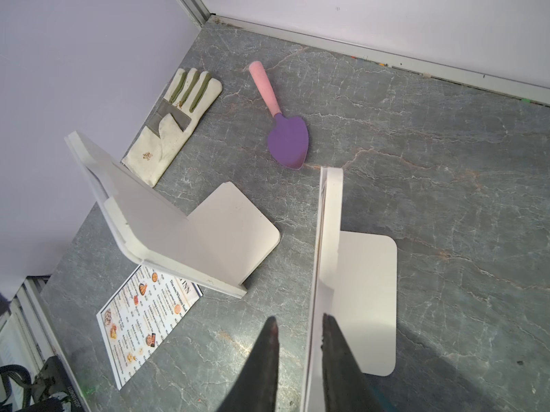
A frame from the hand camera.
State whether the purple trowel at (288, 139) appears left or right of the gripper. Left, no doubt.
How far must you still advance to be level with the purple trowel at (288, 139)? 318 mm ahead.
